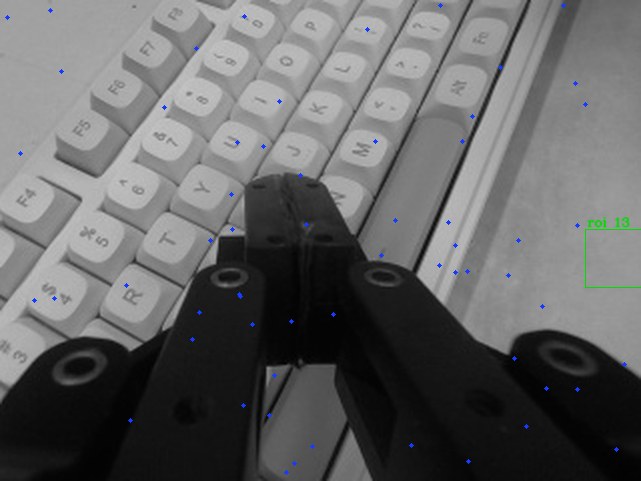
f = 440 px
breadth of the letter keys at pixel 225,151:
16 mm
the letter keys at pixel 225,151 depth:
137 mm
